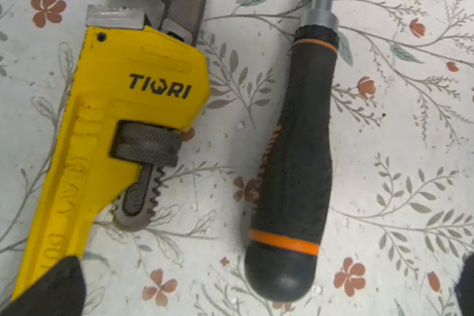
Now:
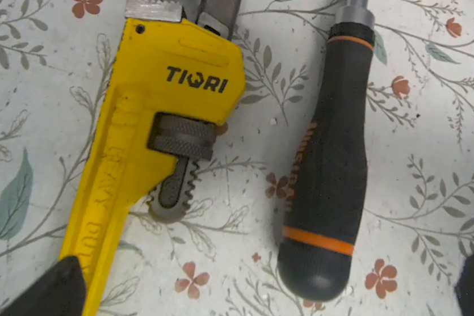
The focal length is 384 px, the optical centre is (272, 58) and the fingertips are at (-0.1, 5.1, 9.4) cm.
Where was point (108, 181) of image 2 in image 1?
[70, 192]
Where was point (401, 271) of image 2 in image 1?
[369, 268]
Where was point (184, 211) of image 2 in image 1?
[149, 219]
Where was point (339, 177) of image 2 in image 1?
[302, 179]
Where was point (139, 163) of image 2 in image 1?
[102, 171]
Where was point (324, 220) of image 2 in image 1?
[288, 222]
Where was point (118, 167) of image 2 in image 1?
[81, 176]
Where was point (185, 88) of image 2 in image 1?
[148, 95]
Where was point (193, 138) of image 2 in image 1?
[157, 145]
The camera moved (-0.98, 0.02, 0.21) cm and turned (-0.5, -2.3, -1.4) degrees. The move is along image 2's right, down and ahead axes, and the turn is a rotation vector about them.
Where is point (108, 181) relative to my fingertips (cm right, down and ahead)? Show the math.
Same point in image 1: (70, 192)
Lens distortion: small
With the camera's turn undone = (70, 192) rotated by (0.5, 2.3, 1.4) degrees = (87, 181)
Parallax in x = 87 - 108 = -21 px
Pixels from centre = 87 - 272 = -185 px
Depth = (focal length * move right - pixels from centre * move ahead) / parallax = (384 * (-0.98) - (-185) * 0.21) / (-21) = (-376.32 - (-38.85)) / (-21) = -337.47 / (-21) = 16.1 cm
Right of the camera ≈ -6.9 cm
Down from the camera ≈ 4.8 cm
From the fingertips = (right, down, depth) - fingertips = (-6.9, 4.8, 16.1) - (-0.1, 5.1, 9.4) = (-6.8, -0.3, 6.7) cm
If I closed now, would that point be between the fingertips? no
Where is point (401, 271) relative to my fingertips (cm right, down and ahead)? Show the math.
Same point in image 1: (369, 268)
Lens distortion: small
With the camera's turn undone = (369, 268) rotated by (0.5, 2.3, 1.4) degrees = (380, 268)
Parallax in x = 380 - 401 = -21 px
Pixels from centre = 380 - 272 = 108 px
Depth = (focal length * move right - pixels from centre * move ahead) / parallax = (384 * (-0.98) - 108 * 0.21) / (-21) = (-376.32 - 22.68) / (-21) = -399 / (-21) = 19.0 cm
Right of the camera ≈ 6.4 cm
Down from the camera ≈ 9.9 cm
From the fingertips = (right, down, depth) - fingertips = (6.4, 9.9, 19.0) - (-0.1, 5.1, 9.4) = (6.5, 4.8, 9.6) cm
If I closed now, would that point be between the fingertips? no
